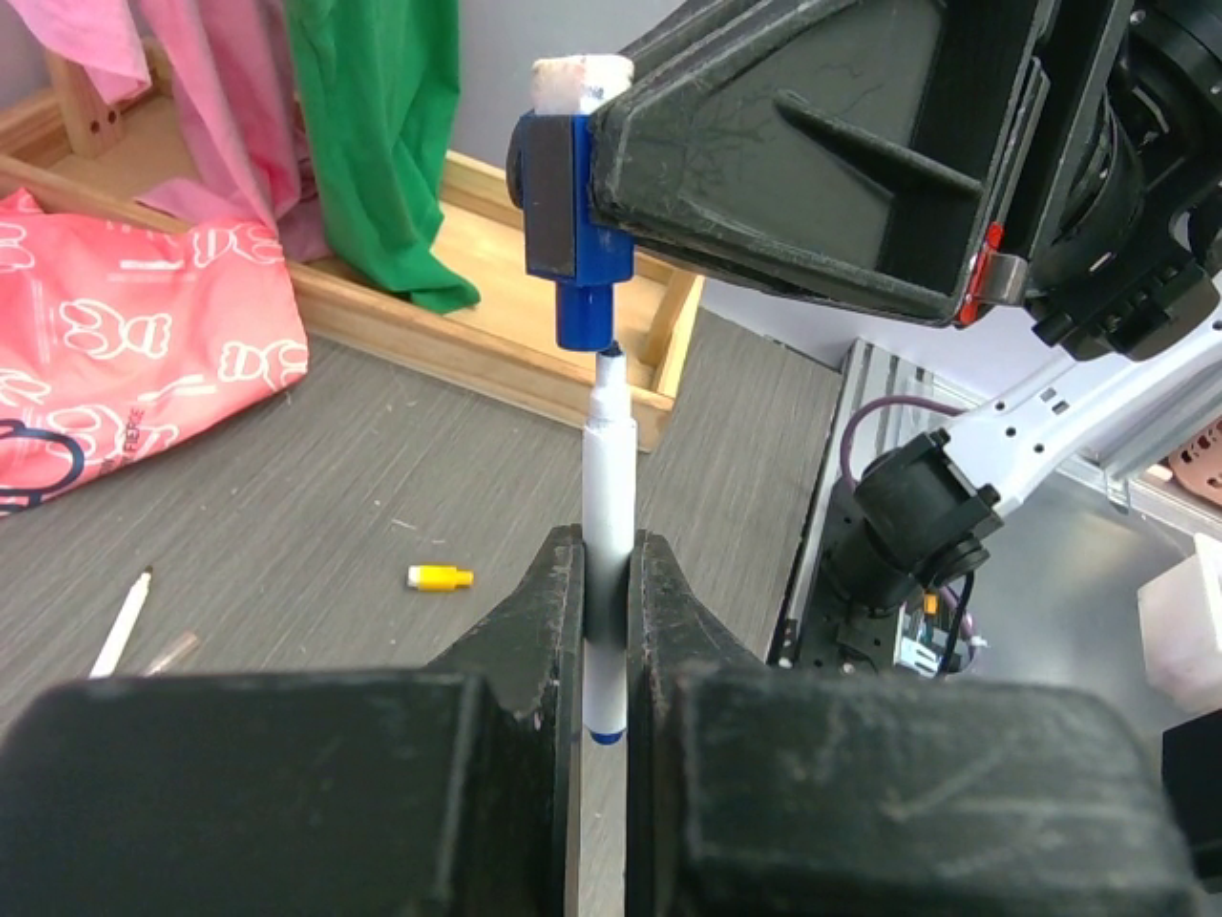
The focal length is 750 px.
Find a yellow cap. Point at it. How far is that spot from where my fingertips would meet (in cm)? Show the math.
Where the fingertips would meet: pixel (600, 547), depth ≈ 14.9 cm
Yellow cap: pixel (426, 577), depth ≈ 47.9 cm
Ahead = object depth − fingertip depth = 47.9 − 14.9 = 33.0 cm
Right of the fingertips ≈ -11.6 cm
Down from the fingertips ≈ 5.7 cm
Total distance = √(ahead² + right² + down²) = √(33.0² + (-11.6)² + 5.7²) = 35.4 cm
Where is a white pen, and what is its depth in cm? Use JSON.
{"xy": [608, 444], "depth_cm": 12.2}
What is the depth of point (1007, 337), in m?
0.74
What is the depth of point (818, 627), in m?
0.54
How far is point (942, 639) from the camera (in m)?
0.58
